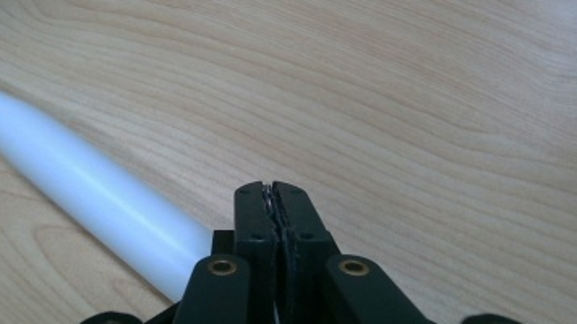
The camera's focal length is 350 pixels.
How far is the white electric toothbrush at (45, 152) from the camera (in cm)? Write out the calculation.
Actual size ≈ 2.4 cm
Opposite edges: (26, 175), (66, 128)
Apparent size = √((66 − 26)² + (175 − 128)²) = 62 px
Distance from the camera = focal length × actual size / apparent size = 350 × 2.4 / 62 = 13.5 cm
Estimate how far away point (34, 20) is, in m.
0.19
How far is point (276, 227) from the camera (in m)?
0.09
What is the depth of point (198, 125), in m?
0.15
